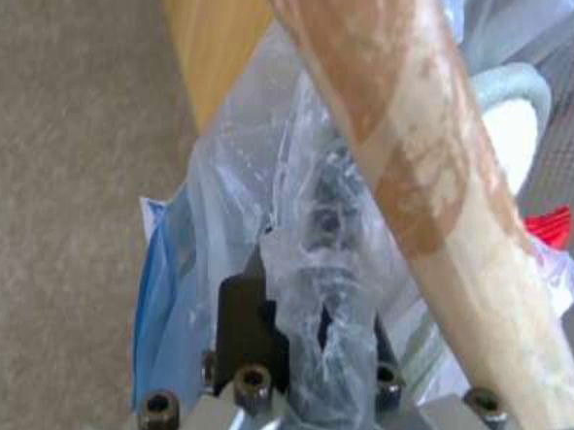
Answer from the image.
point <31, 56> observed depth	0.451 metres
point <144, 422> depth (from camera)	0.089 metres
measured depth of point <383, 411>	0.102 metres
est. distance point <436, 426> to point <31, 56>	0.481 metres
point <110, 305> distance from viewpoint	0.400 metres
